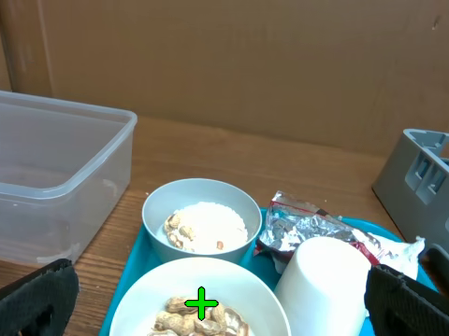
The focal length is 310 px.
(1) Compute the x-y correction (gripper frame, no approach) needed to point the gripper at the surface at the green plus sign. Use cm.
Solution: left 1.7 cm; down 13.7 cm
